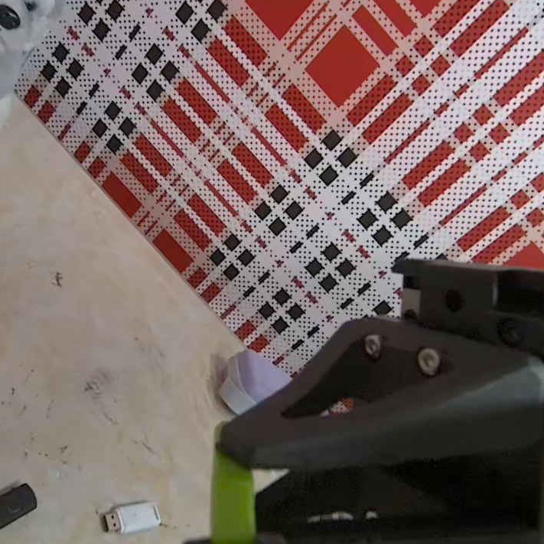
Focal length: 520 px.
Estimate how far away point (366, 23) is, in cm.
65.8
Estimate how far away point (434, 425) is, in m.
0.127
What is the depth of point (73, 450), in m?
0.430
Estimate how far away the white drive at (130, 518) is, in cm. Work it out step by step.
Actual size ≈ 5.1 cm
Edges: (102, 523), (160, 514)
Size in pixels = √((160 − 102)² + (523 − 514)²) = 59 px
Distance = focal length × actual size / size in pixels = 520 × 5.1 / 59 = 44.9 cm
